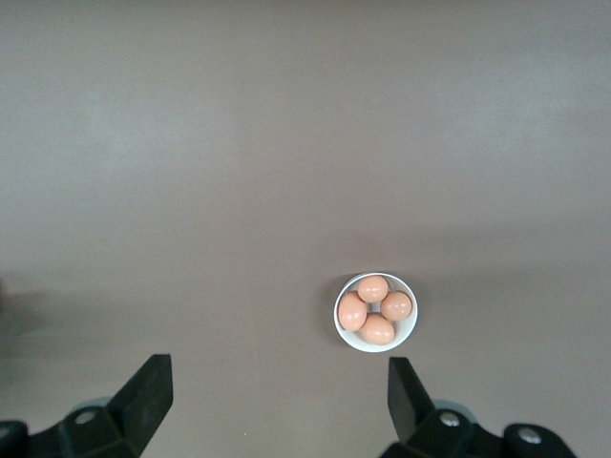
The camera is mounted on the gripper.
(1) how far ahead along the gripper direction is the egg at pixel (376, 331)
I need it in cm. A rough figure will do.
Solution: 34
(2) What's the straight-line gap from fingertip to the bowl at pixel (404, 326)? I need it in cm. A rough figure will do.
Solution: 40
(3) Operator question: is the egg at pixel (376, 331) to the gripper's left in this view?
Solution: No.
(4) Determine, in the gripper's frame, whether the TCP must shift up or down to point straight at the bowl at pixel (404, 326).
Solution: down
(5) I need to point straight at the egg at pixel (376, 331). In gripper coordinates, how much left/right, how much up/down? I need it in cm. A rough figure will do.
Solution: right 11, down 12
